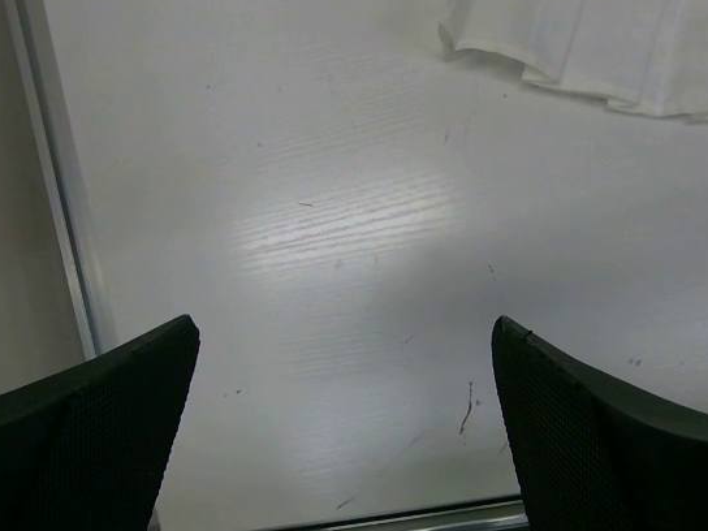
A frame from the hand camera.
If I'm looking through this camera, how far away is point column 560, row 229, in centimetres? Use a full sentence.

Point column 560, row 229 sits 36.2 centimetres from the camera.

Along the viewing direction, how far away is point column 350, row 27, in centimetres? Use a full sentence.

The z-distance from the camera to point column 350, row 27 is 37.6 centimetres.

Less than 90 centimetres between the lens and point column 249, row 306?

Yes

